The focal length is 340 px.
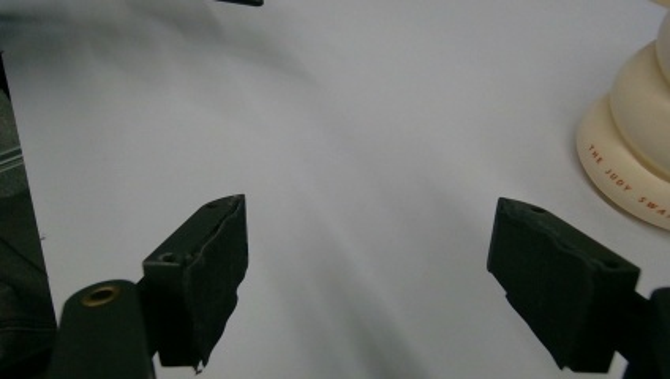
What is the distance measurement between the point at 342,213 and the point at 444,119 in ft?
0.328

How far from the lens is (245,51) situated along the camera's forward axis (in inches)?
10.90

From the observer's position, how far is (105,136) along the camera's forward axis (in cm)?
23.4

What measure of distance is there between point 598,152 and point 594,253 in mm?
154

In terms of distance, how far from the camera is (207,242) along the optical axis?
0.242 ft

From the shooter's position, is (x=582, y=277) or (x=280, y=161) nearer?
(x=582, y=277)

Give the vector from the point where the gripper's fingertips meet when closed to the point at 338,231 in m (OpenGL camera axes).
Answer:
(-0.006, -0.014, -0.078)

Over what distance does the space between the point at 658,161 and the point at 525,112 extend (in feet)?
0.276

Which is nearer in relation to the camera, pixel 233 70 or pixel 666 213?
pixel 666 213

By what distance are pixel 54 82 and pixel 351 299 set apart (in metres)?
0.282

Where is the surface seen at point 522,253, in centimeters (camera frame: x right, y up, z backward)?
(4.8, -1.6, -8.6)

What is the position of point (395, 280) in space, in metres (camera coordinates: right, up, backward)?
(0.032, -0.046, -0.175)

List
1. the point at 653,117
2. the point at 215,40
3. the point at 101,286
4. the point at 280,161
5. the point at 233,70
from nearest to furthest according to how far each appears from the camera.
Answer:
1. the point at 101,286
2. the point at 653,117
3. the point at 280,161
4. the point at 233,70
5. the point at 215,40

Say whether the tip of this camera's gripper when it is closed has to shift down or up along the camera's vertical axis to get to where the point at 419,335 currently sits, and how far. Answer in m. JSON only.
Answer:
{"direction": "down", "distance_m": 0.060}

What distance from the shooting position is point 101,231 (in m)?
0.196

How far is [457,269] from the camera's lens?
177 mm

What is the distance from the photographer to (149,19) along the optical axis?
30.5 centimetres

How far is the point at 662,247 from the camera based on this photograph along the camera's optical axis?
0.180m

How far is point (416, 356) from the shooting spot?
15.7 cm

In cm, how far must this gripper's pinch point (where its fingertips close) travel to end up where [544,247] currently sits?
5.2

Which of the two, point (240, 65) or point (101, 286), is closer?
point (101, 286)

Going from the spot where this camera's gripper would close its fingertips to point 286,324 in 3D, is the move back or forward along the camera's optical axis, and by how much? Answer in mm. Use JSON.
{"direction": "forward", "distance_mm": 53}

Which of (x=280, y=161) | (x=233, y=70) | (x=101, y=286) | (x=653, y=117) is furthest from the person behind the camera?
(x=233, y=70)

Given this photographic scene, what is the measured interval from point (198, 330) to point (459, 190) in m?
0.170

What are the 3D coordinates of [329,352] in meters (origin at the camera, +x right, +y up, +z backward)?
(-0.002, -0.075, -0.159)

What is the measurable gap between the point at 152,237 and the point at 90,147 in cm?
9.0

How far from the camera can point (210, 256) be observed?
7.4cm
